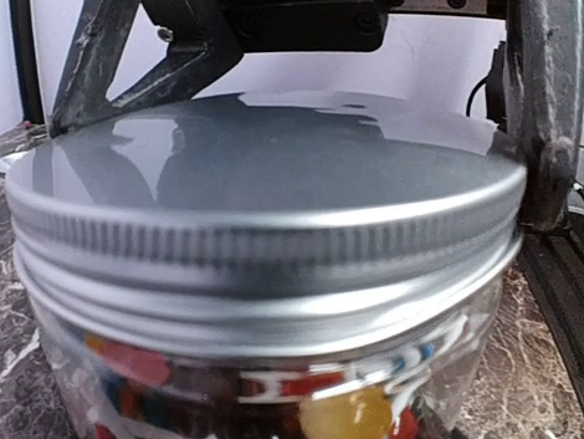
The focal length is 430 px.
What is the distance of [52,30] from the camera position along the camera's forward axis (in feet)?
2.07

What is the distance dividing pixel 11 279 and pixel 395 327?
0.32m

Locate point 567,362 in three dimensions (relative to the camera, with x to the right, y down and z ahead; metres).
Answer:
(0.176, 0.090, 0.222)

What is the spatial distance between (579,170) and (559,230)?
0.725 ft

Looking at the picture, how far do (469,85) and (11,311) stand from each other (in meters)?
0.64

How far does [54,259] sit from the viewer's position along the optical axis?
0.04m

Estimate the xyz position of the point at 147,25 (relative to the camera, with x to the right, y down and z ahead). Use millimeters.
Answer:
(-229, -314, 612)

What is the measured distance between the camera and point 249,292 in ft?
0.11

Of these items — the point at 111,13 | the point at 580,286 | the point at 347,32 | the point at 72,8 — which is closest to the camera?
the point at 111,13

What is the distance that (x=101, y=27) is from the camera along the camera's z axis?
82 millimetres

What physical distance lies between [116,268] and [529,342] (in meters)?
0.28

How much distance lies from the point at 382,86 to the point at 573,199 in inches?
12.85

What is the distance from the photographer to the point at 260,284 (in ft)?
0.11

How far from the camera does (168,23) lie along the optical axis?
11.9cm

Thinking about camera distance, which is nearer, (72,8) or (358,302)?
(358,302)

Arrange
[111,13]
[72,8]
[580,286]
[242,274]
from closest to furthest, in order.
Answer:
[242,274] → [111,13] → [580,286] → [72,8]

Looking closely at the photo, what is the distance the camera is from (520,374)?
218 millimetres

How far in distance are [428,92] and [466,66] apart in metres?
0.07

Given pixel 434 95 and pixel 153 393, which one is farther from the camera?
pixel 434 95

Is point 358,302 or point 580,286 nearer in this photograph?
point 358,302

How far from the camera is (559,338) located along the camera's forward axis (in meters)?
0.24

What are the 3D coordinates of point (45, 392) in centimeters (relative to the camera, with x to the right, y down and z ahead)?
(-13.2, 9.6, 19.2)

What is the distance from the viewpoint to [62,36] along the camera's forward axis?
25.04 inches
